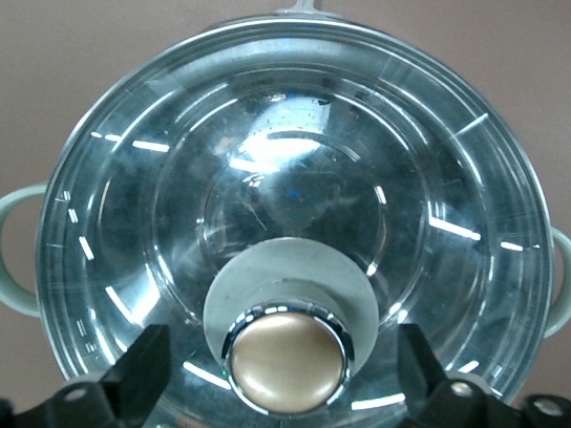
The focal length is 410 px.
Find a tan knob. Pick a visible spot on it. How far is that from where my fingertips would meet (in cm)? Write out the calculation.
Where the fingertips would meet: at (284, 334), depth ≈ 16.4 cm
Tan knob: at (289, 360), depth ≈ 13.6 cm
Ahead = object depth − fingertip depth = 13.6 − 16.4 = -2.8 cm
Right of the fingertips ≈ 0.3 cm
Down from the fingertips ≈ -0.2 cm
Total distance = √(ahead² + right² + down²) = √((-2.8)² + 0.3² + (-0.2)²) = 2.8 cm
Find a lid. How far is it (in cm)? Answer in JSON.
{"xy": [286, 166], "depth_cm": 20.3}
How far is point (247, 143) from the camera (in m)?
0.200
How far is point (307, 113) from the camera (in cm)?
19.4
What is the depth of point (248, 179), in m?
0.205
